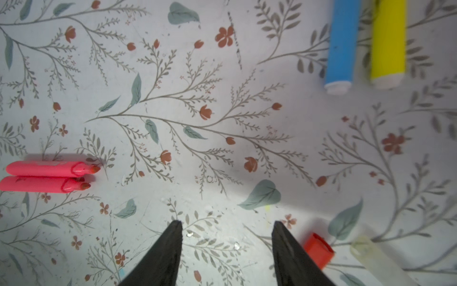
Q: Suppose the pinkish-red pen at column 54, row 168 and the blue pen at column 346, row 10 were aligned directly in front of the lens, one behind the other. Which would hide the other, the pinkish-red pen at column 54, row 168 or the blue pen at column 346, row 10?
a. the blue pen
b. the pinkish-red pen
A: a
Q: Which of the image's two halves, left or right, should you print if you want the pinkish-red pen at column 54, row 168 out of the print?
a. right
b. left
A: a
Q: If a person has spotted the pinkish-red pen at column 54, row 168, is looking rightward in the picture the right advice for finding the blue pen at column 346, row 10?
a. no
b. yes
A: b
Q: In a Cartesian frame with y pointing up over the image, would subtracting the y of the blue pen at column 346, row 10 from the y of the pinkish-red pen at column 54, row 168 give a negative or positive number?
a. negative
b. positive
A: a
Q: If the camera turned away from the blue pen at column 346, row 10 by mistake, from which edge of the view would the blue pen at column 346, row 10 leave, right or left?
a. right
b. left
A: a
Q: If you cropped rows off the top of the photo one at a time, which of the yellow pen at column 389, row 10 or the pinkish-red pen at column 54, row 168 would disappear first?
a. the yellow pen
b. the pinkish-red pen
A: a
